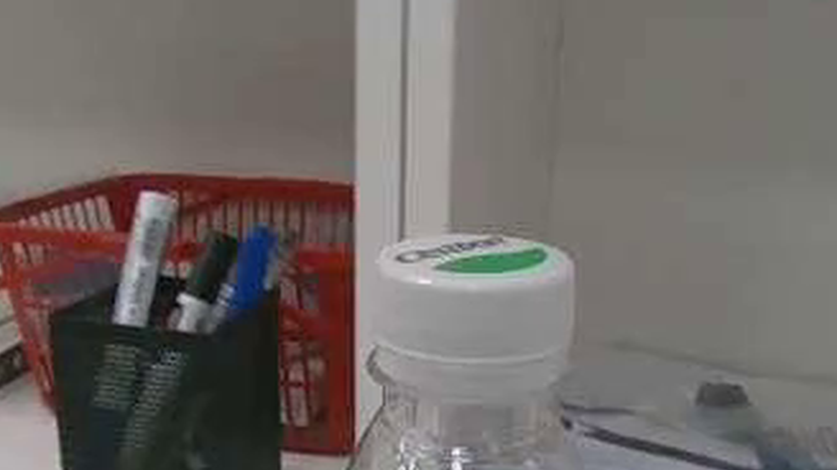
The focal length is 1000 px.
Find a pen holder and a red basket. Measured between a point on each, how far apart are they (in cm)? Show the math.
Pen holder: at (172, 415), depth ~ 39.4 cm
Red basket: at (57, 238), depth ~ 50.9 cm
Difference across the image ~ 11.9 cm
Depth difference = 50.9 - 39.4 = 11.5 cm
Straight-line distance = sqrt(difference across the image**2 + depth difference**2) = sqrt(11.9**2 + 11.5**2) = 16.5 cm
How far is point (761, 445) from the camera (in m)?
0.475
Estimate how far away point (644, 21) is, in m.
0.565
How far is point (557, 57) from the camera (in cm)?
58.2
